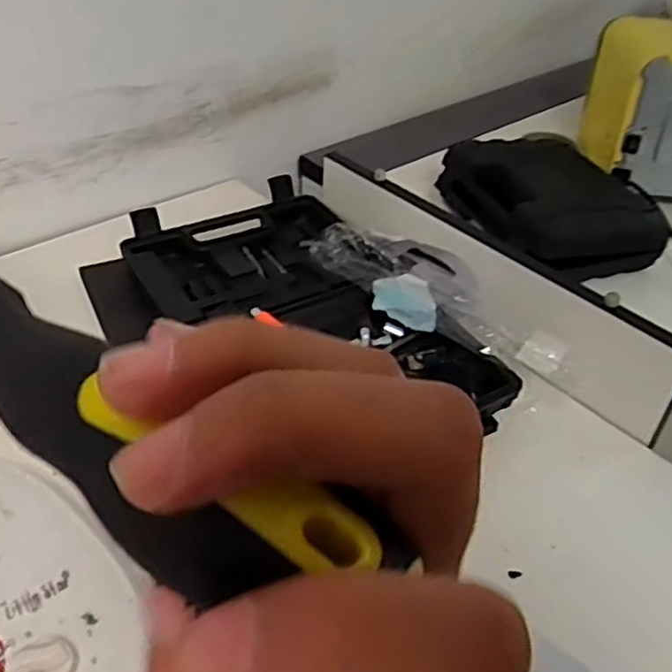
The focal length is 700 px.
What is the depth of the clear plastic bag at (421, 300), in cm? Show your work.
Opposite edges: (309, 254), (564, 345)
True size ≈ 23.8 cm
Apparent size = √((564 − 309)² + (345 − 254)²) = 271 px
Depth = focal length × true size / apparent size = 700 × 23.8 / 271 = 61.5 cm
